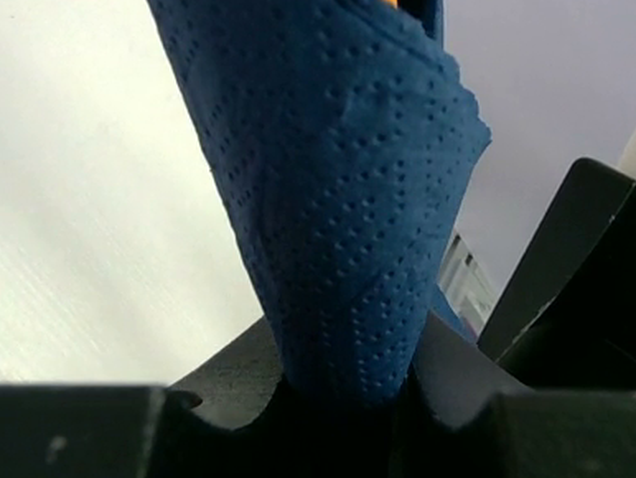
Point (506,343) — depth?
19.3 cm

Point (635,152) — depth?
21.2 cm

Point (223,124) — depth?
6.5 cm

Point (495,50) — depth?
64.2 cm

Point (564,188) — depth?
20.6 cm

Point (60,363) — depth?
38.8 cm

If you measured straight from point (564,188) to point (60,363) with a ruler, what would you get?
30.6 cm

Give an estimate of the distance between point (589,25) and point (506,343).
50.0 cm

